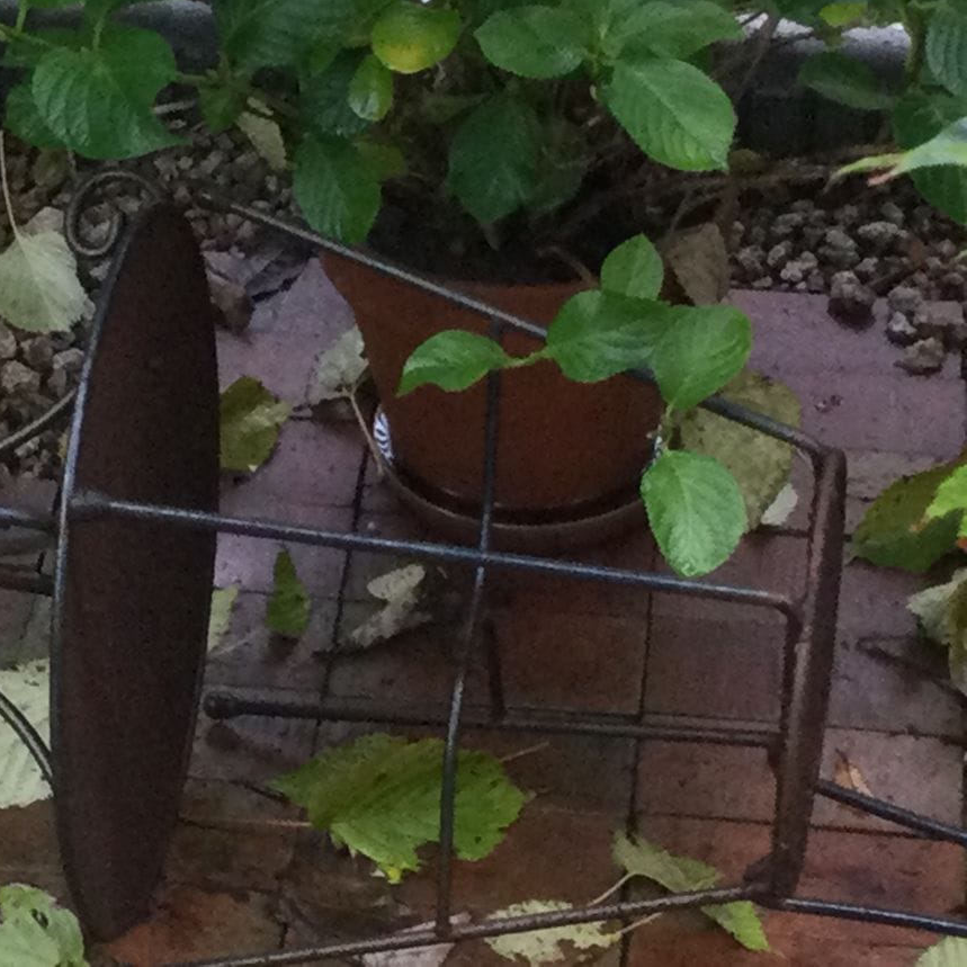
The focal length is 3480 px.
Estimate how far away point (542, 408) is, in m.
1.565
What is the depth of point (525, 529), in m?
1.615
